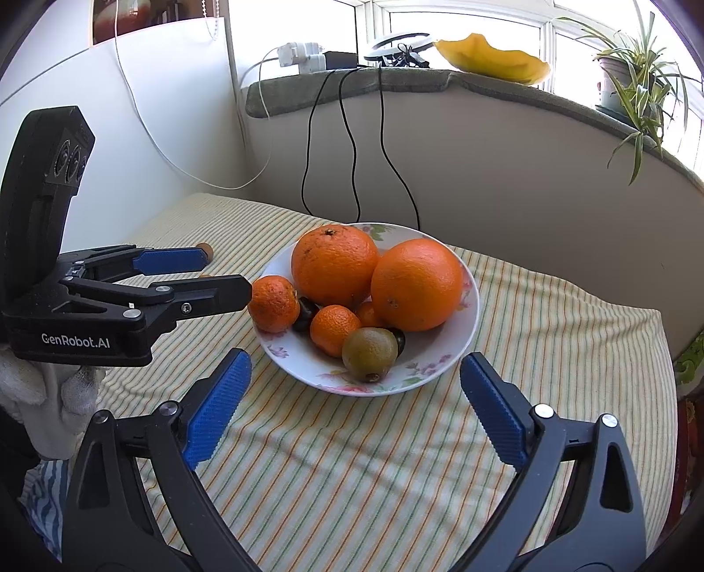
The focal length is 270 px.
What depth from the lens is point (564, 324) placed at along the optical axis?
7.57 inches

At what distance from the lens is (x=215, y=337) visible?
21.9 centimetres

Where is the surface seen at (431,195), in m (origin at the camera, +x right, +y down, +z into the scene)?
(0.130, -0.138, 0.427)

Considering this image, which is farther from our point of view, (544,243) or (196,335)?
(544,243)

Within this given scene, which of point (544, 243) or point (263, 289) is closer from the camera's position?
point (263, 289)

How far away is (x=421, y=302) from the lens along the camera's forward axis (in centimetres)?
16.0

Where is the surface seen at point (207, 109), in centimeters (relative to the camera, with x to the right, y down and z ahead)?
(-31.1, -35.6, 43.2)

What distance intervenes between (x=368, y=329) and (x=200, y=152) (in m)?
0.538

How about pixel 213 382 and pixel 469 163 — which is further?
pixel 469 163

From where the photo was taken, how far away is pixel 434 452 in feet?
0.459

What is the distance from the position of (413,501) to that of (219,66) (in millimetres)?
729

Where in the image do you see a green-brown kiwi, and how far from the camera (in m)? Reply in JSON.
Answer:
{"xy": [370, 354], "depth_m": 0.150}

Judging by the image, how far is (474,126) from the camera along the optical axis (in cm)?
31.6

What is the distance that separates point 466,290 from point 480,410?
0.430 feet

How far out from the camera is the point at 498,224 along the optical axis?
39.5 cm

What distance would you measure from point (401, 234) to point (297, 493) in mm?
238

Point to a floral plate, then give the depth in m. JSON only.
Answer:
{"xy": [467, 339], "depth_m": 0.167}

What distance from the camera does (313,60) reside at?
0.374m

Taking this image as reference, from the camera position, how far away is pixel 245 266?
29.0 centimetres
